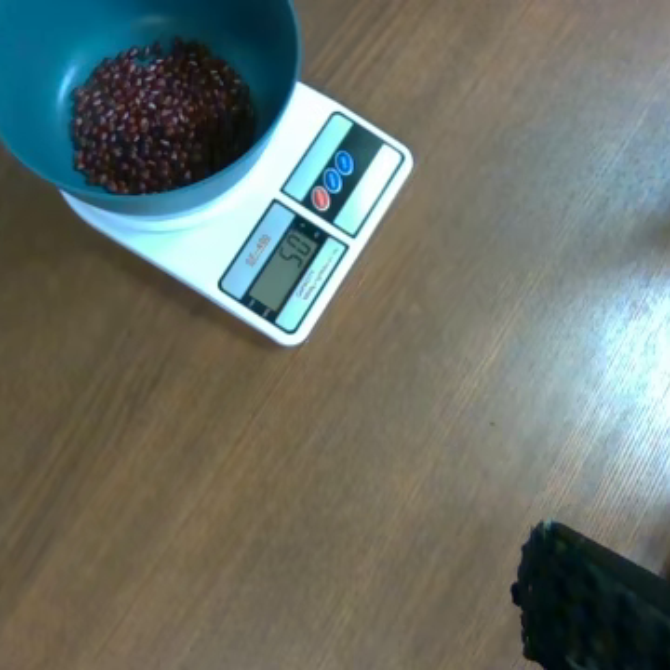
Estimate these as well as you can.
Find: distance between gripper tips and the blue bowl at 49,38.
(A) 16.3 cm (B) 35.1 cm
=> (B)
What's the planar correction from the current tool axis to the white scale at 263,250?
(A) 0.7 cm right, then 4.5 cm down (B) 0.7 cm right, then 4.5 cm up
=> (A)
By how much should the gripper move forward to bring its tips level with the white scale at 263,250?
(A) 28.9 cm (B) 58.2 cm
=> (A)
